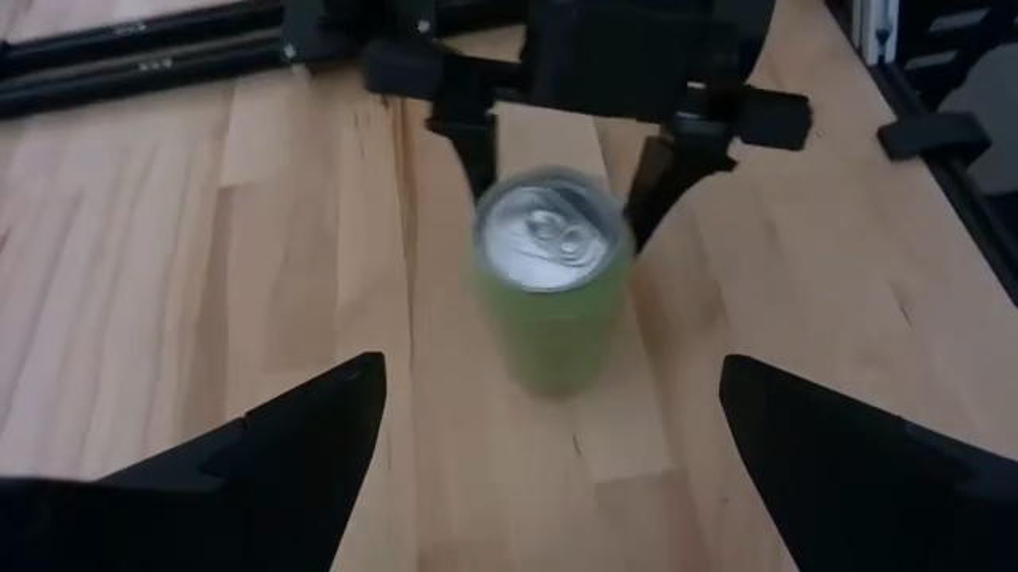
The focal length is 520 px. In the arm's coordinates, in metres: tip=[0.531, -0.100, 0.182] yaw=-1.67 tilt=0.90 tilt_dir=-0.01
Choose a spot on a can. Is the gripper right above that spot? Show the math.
Can: at (560, 280)
Where the gripper would land: (577, 508)
Error right in the image: about 0.000 m
Error up in the image: about 0.062 m
Image right, in the arm's axes = (cos(yaw), sin(yaw)) = (cos(-1.67), sin(-1.67)) = (-0.099, -0.995)
Image up, in the arm's axes = (-sin(yaw), cos(yaw)) = (0.995, -0.099)
Move = error right * image right + error up * image up = 0.000 * (-0.099, -0.995) + 0.062 * (0.995, -0.099) = (0.062, -0.006) m
Target = tip + move = (0.531, -0.100) + (0.062, -0.006) = (0.593, -0.106) m
Distance to move = sqrt(0.062^2 + (-0.006)^2) = 0.062 m
Lined up (within 0.02 m)? 0.062 >= 0.02, so no
